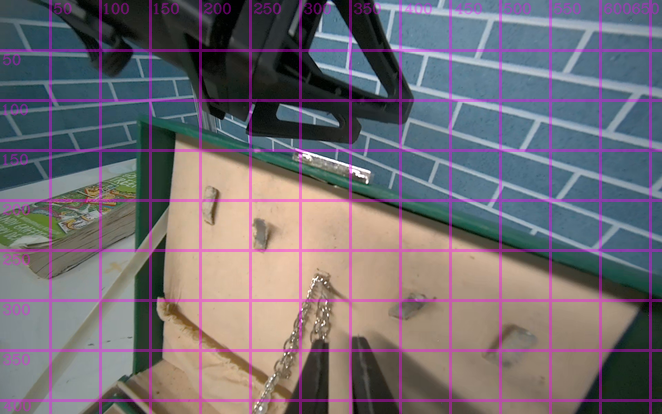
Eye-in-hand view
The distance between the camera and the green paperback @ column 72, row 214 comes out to 0.308 m.
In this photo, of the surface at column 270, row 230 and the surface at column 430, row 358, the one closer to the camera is the surface at column 430, row 358.
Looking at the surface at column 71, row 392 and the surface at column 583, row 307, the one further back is the surface at column 71, row 392.
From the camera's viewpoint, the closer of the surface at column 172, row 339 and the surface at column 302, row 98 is the surface at column 302, row 98.
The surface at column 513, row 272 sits 0.088 m from the camera.
